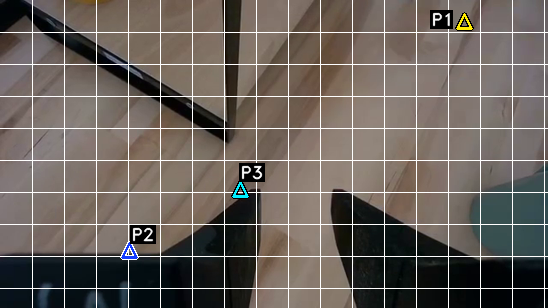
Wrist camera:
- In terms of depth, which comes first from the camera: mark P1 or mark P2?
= mark P2
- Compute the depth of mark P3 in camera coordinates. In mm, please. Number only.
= 250
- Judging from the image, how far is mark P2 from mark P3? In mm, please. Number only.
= 101
